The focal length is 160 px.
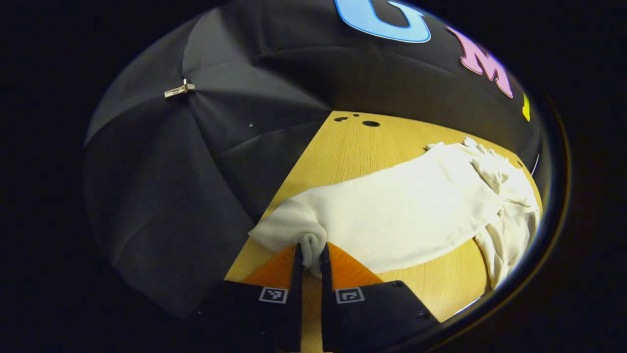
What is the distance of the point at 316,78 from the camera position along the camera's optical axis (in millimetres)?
426

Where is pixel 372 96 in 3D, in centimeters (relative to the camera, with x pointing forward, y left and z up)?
(45.0, -20.9, 33.2)

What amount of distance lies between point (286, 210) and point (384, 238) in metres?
0.12

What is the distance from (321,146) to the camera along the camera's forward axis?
339mm

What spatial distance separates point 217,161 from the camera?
0.47m

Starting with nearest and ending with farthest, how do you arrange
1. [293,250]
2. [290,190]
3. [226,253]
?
[293,250], [290,190], [226,253]

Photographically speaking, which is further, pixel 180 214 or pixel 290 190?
pixel 180 214

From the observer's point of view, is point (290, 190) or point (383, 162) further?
point (383, 162)

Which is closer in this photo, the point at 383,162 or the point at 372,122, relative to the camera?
the point at 383,162

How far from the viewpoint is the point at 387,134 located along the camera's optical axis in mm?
379

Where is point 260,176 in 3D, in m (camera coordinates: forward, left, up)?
(0.589, 0.203, 0.016)

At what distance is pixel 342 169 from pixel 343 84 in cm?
38.8

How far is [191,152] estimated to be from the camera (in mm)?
378

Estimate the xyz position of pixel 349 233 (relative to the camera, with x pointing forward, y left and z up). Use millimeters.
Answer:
(160, -41, -66)

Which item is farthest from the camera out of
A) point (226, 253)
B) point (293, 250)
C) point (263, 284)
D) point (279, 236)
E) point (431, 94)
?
point (226, 253)

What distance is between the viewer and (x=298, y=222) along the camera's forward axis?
15.9 cm

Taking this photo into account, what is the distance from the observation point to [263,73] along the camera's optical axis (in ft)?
1.30

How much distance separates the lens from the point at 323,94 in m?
0.49

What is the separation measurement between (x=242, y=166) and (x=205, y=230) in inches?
11.87

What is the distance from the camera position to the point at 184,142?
0.35 m

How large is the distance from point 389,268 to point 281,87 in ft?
1.97

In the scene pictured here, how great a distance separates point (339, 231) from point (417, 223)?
0.10m
